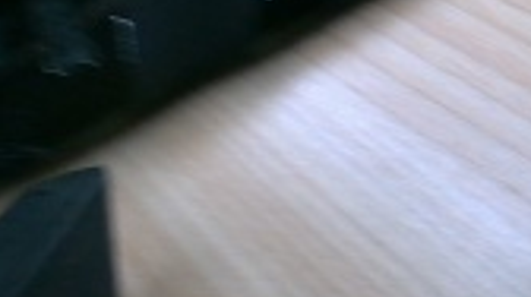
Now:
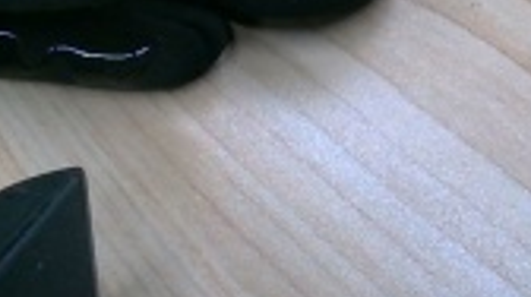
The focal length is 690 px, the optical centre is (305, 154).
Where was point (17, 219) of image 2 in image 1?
on the gripper
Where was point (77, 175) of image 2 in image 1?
on the gripper
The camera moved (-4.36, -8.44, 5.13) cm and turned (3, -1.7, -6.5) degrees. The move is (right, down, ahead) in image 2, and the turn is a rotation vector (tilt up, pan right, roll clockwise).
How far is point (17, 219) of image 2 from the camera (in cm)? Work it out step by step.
Match in image 1: it moves with the camera, so can't triangulate
Depth ≈ 7.2 cm
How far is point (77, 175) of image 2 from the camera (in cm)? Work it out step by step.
Match in image 1: it moves with the camera, so can't triangulate
Depth ≈ 8.3 cm
